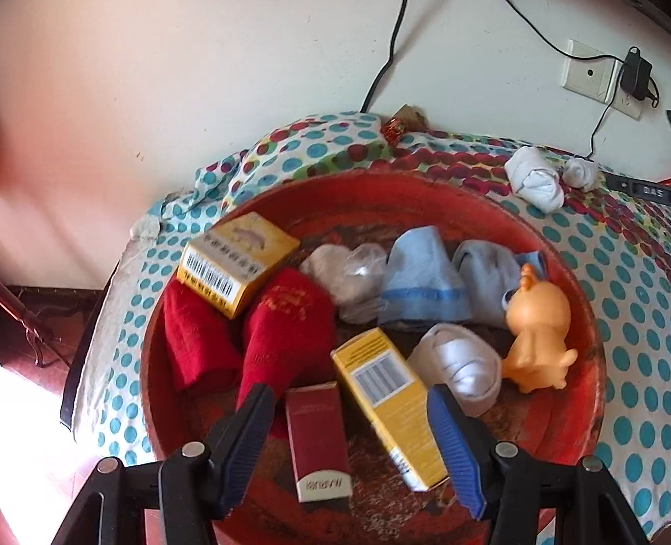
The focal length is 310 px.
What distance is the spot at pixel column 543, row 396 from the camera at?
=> around 16.8 cm
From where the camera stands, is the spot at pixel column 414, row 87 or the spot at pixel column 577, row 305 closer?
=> the spot at pixel column 577, row 305
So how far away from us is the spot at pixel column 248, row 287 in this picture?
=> around 17.8 cm
